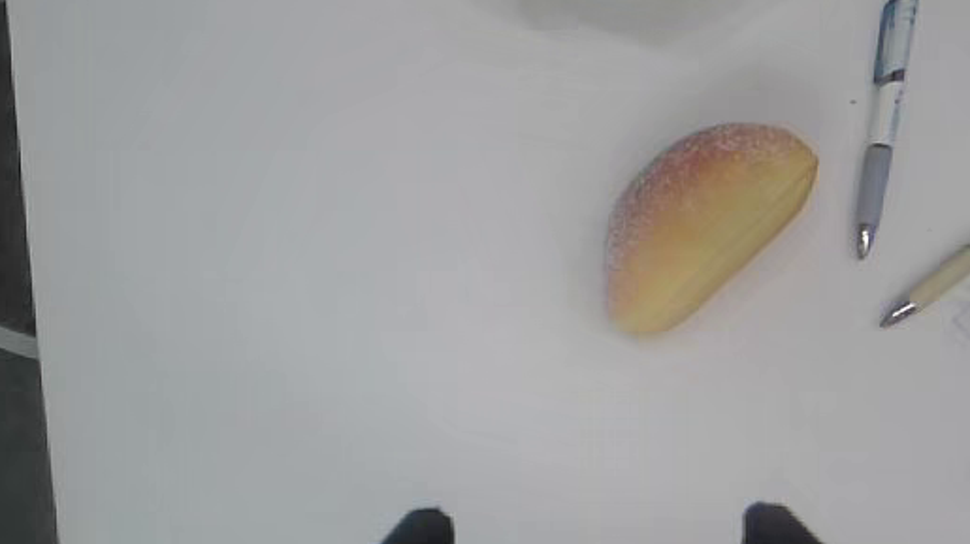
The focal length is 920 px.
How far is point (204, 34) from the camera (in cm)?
49.3
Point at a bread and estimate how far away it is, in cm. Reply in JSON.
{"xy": [731, 183], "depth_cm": 39.2}
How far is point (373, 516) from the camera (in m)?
0.440
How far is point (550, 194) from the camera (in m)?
0.460
